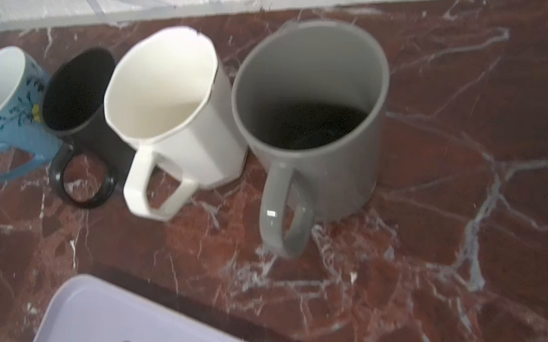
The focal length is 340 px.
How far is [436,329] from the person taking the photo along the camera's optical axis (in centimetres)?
22.9

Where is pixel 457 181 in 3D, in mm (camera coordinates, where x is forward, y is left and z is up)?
(260, -124, -7)

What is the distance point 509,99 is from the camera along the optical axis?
275mm

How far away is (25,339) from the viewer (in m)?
0.283

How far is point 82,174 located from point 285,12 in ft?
0.905

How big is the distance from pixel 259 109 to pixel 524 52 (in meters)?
0.213

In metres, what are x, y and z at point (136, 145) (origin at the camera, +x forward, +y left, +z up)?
(0.202, 0.088, 0.015)

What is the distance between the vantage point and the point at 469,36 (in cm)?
30.1

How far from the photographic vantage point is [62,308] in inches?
11.06

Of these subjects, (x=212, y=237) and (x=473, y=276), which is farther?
(x=212, y=237)

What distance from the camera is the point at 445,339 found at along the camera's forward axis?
226 mm

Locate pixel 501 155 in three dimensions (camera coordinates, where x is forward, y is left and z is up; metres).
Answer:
(0.261, -0.152, 0.010)

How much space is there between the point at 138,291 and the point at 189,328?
6.0cm

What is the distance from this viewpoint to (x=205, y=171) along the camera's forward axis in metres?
0.245

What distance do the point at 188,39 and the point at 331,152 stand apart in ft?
0.420

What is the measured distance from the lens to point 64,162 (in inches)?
9.88

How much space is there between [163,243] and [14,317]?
17.2 cm

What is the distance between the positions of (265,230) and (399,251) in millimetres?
115

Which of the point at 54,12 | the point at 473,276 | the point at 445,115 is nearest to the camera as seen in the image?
the point at 473,276

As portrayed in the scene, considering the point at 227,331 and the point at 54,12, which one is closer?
the point at 227,331

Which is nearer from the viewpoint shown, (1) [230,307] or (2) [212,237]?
(1) [230,307]

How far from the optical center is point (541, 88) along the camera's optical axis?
273mm

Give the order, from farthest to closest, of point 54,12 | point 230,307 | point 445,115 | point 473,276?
point 54,12
point 445,115
point 230,307
point 473,276
